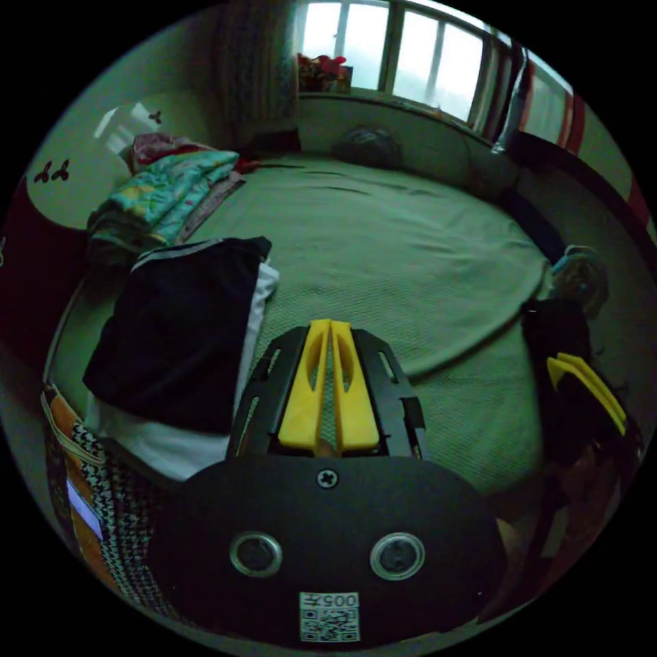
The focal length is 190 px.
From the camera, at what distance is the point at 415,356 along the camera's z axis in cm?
28.2

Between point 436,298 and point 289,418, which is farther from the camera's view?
point 436,298

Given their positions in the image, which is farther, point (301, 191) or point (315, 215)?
point (301, 191)

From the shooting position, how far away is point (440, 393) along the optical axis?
25.9 centimetres

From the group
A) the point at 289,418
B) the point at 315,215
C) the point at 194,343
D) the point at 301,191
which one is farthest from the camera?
the point at 301,191

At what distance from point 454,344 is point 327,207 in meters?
0.48

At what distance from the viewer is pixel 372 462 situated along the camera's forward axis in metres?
0.05

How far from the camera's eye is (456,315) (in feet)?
1.09

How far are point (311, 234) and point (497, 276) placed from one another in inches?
20.74

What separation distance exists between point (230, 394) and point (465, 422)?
1.132ft

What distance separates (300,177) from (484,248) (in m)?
0.75

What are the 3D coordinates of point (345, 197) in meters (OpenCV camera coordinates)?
(0.046, -0.445, 0.536)

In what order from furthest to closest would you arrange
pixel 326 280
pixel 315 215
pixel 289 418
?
pixel 315 215 > pixel 326 280 > pixel 289 418

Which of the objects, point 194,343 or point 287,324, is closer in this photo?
point 194,343

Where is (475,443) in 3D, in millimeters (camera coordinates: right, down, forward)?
(227, 173, 222)

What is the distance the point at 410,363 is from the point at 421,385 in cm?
3.7

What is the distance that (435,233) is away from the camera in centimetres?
47.6

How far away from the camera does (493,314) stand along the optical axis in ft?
1.12

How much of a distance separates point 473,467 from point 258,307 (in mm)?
412

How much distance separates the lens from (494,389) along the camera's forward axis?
264 millimetres

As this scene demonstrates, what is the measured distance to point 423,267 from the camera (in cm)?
38.5

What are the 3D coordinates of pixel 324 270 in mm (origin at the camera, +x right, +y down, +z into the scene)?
(-12, -117, 344)

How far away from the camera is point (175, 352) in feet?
0.70
